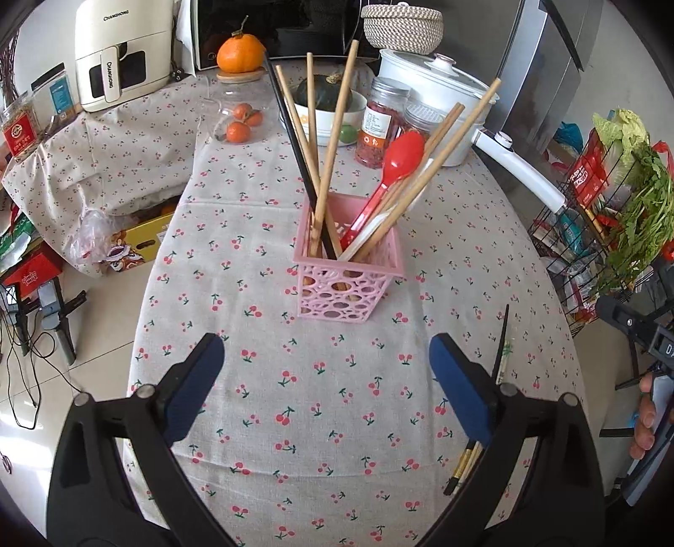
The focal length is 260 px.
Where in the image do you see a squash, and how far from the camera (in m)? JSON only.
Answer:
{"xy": [322, 94], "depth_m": 0.361}

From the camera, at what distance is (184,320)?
230 mm

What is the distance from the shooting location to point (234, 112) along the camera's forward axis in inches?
14.27

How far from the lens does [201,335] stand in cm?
22.5

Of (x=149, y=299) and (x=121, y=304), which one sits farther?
(x=121, y=304)

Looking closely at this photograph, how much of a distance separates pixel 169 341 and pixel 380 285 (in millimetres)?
206

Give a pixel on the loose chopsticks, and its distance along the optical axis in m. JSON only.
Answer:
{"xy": [501, 354], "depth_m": 0.242}

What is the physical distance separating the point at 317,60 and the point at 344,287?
23.06 inches

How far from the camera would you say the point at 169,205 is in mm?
562

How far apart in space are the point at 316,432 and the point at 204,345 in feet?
0.499

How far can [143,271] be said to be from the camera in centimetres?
57.7

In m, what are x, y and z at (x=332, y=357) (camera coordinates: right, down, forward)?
(0.006, 0.086, 0.231)

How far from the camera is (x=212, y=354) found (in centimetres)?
9.6

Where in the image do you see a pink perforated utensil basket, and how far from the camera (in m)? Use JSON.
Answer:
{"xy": [350, 278], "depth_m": 0.187}

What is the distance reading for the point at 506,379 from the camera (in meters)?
0.225

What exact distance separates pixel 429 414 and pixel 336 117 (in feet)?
0.871

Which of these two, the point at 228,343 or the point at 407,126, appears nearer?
the point at 228,343

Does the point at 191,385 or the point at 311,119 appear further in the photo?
the point at 311,119

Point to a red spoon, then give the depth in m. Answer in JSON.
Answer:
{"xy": [398, 158], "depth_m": 0.183}

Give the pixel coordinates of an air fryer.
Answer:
(125, 58)

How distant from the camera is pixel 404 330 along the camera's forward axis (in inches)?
9.99

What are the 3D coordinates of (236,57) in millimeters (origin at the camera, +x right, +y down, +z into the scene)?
(-136, -315, 281)
